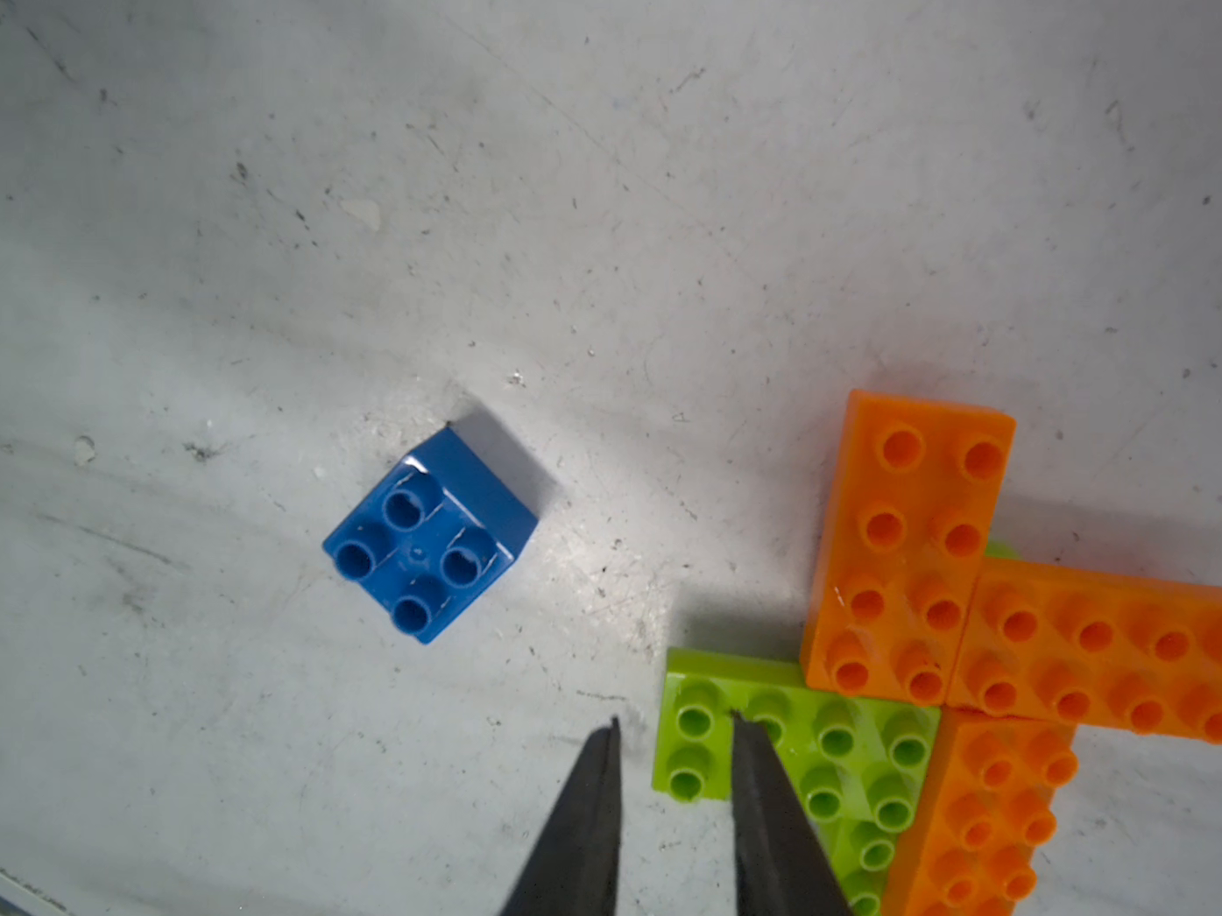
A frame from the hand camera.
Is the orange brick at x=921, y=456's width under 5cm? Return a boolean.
True

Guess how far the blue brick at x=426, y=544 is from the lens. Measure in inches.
About 5.0in.

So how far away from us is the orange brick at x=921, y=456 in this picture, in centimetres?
About 11.7cm.

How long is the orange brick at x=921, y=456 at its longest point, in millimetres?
About 64mm.

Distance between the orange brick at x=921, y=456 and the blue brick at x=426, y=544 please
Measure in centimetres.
About 10.5cm.

